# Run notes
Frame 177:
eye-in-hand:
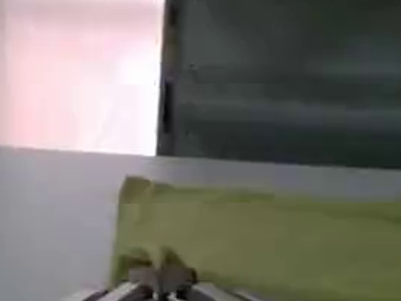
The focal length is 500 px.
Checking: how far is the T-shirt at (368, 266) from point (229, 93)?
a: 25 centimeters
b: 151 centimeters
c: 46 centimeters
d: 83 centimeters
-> d
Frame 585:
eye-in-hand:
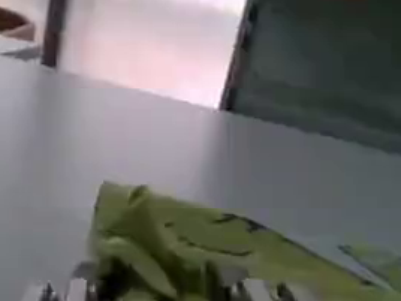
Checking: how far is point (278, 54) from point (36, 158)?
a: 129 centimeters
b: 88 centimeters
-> a
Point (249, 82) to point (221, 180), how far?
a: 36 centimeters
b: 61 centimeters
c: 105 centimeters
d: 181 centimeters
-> c
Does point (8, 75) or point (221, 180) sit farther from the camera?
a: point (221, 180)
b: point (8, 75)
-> b
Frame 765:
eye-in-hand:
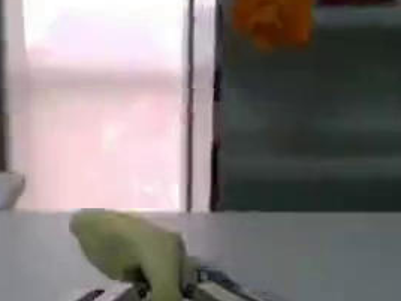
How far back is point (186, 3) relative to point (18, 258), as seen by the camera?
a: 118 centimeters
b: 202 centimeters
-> a
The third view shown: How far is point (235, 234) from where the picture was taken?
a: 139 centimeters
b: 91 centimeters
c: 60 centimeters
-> c
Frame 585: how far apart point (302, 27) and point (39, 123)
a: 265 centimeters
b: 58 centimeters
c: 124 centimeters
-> c
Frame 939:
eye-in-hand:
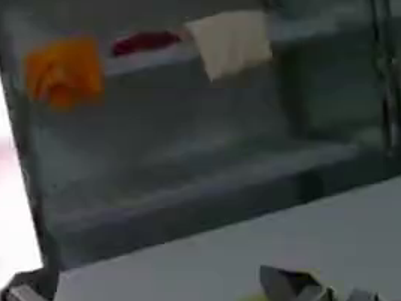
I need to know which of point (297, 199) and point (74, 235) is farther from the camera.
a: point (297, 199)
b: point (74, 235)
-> a
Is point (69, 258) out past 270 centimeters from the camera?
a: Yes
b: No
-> b
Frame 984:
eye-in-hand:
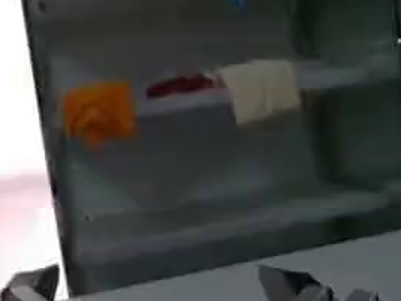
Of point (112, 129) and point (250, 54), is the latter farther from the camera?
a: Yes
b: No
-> a
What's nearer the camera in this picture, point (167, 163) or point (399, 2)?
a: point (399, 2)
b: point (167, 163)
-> a
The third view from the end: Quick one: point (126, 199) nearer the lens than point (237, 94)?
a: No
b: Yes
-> a
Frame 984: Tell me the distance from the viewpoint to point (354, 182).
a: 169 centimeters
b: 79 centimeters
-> a
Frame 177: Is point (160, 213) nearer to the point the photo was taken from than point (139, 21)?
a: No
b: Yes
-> b
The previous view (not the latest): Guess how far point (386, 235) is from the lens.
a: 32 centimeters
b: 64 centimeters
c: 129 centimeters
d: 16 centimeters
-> b
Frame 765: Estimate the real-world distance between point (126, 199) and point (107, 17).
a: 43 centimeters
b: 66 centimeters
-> b
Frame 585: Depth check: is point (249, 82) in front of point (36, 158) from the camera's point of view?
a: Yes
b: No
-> b
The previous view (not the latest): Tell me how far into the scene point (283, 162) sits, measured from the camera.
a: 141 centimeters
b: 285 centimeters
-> a
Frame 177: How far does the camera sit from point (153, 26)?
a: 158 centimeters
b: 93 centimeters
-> a
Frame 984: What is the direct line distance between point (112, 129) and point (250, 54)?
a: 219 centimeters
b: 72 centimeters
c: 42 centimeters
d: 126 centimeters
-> b
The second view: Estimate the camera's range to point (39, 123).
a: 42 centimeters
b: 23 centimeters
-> a
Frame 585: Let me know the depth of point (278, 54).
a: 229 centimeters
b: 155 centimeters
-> b
